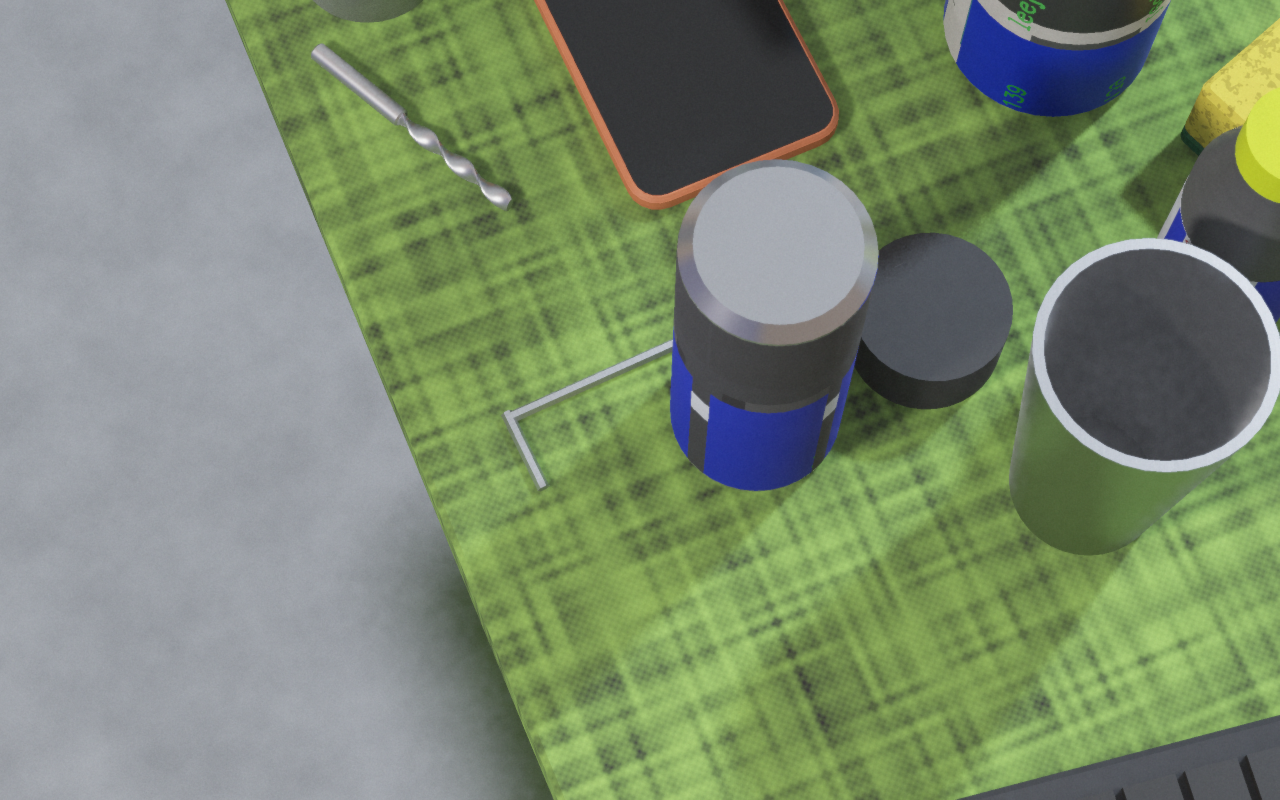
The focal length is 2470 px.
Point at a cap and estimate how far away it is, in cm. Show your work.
Position in the image: (933, 321)
Edge pixels: (919, 408), (955, 237)
Apparent span = sqrt((955 - 919)^2 + (408 - 237)^2) = 175 px
True span: about 5.4 cm
Depth = focal length * true span / apparent span = 2470 * 5.4 / 175 = 76.2 cm
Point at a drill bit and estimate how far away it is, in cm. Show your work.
Position in the image: (402, 119)
Edge pixels: (314, 48), (510, 205)
Apparent span = sqrt((510 - 314)^2 + (205 - 48)^2) = 251 px
True span: about 8.5 cm
Depth = focal length * true span / apparent span = 2470 * 8.5 / 251 = 83.6 cm
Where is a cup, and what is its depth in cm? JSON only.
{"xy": [1138, 389], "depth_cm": 74.1}
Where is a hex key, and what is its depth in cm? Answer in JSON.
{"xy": [565, 394], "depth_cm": 77.0}
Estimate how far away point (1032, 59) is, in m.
0.768
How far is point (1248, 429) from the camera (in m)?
0.651
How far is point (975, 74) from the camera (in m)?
0.798
